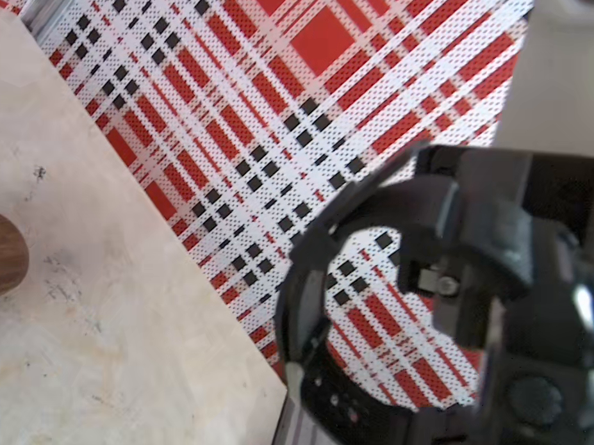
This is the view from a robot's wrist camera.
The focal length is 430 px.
In the depth comparison of the spot at pixel <225, 371> and the spot at pixel <225, 174>, the closer one is the spot at pixel <225, 371>.
The camera sees the spot at pixel <346, 233> at a depth of 10.3 centimeters.
Of the spot at pixel <38, 374> and the spot at pixel <93, 362>, the one farther from the camera is the spot at pixel <93, 362>.
